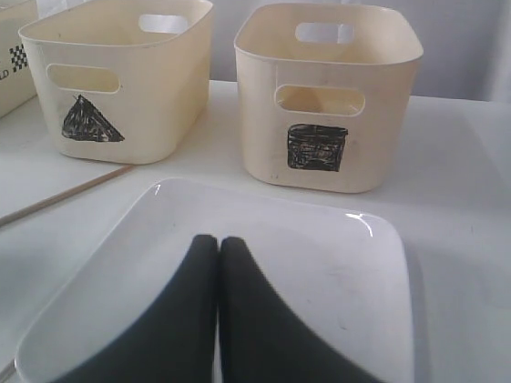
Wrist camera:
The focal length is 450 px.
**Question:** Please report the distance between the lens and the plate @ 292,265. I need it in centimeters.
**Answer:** Somewhere near 36.4 cm.

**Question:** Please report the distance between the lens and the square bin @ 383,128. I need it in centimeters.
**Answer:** Somewhere near 39.9 cm.

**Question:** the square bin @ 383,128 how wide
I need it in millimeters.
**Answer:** Something like 150 mm.

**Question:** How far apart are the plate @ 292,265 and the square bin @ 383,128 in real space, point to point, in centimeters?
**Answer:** ~14.6 cm

